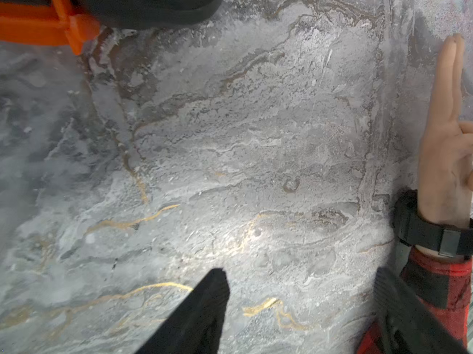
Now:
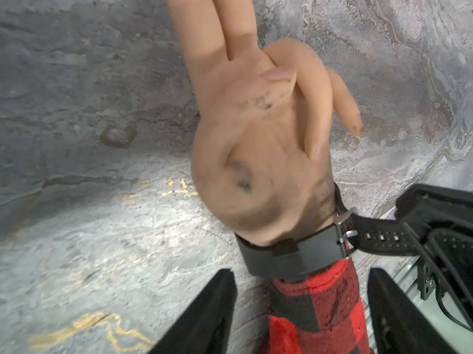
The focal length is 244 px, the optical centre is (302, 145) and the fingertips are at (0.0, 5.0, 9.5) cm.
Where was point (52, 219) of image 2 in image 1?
[259, 236]
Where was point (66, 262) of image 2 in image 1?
[262, 263]
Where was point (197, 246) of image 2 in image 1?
[324, 259]
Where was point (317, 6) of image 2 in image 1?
[406, 81]
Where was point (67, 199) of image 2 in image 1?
[266, 224]
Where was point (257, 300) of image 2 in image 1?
[358, 305]
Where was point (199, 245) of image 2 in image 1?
[326, 258]
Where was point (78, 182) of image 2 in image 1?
[271, 214]
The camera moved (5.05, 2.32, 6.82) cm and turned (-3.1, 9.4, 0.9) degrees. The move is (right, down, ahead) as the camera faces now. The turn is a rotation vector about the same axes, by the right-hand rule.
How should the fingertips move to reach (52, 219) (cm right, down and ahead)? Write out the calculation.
In image 1: (259, 236)
Lens distortion: small
Corrected for the turn = (259, 236) rotated by (3.1, -9.4, -0.9) degrees = (219, 226)
Disparity in x = 219 - 52 = 167 px
Pixels from centre = 219 - 302 = -83 px
Depth = (focal length * move right - pixels from centre * move ahead) / disparity = (244 * 5.05 - (-83) * 6.82) / 167 = (1232.2 - (-566.06)) / 167 = 1798.26 / 167 = 10.8 cm
Right of the camera ~ -11.1 cm
Down from the camera ~ 3.1 cm
Offset = (right, down, depth) - fingertips = (-11.1, 3.1, 10.8) - (0.0, 5.0, 9.5) = (-11.1, -1.9, 1.3) cm
Between the fingers? no
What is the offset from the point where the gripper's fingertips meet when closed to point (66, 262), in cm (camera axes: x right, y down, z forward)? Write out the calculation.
In image 1: (262, 263)
Lens distortion: small
Corrected for the turn = (262, 263) rotated by (3.1, -9.4, -0.9) degrees = (223, 252)
Disparity in x = 223 - 66 = 157 px
Pixels from centre = 223 - 302 = -79 px
Depth = (focal length * move right - pixels from centre * move ahead) / disparity = (244 * 5.05 - (-79) * 6.82) / 157 = (1232.2 - (-538.78)) / 157 = 1770.98 / 157 = 11.3 cm
Right of the camera ~ -11.0 cm
Down from the camera ~ 5.1 cm
Offset = (right, down, depth) - fingertips = (-11.0, 5.1, 11.3) - (0.0, 5.0, 9.5) = (-11.0, 0.1, 1.8) cm
Between the fingers? no
